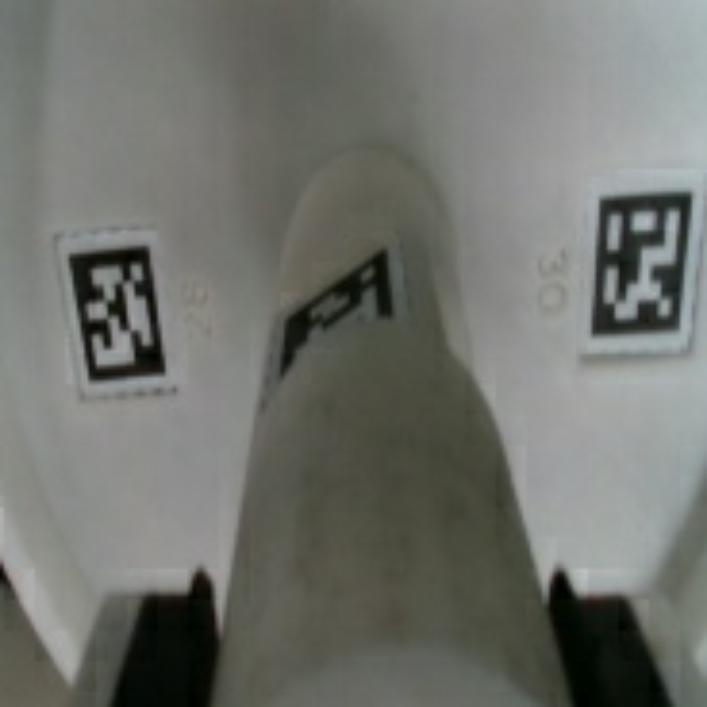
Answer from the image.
**What distance is the spot at pixel 559,21 from the camera at (inches)?**
5.1 inches

**Find the depth of the spot at pixel 44,155. (Unit: inches)**
5.7 inches

**what's the real distance the spot at pixel 44,155 to the spot at pixel 612,17
(Unit: inches)**
5.2 inches

**I'm wondering how far the spot at pixel 251,343 is from the spot at pixel 401,51. (Unit: inches)**
2.2 inches

**So how far away from us is the spot at pixel 121,82 in this picture (inches)?**
5.5 inches

**I need the actual distance from the spot at pixel 121,82 to the spot at pixel 582,159, not the on-screen one. (Unit: inches)**
4.2 inches

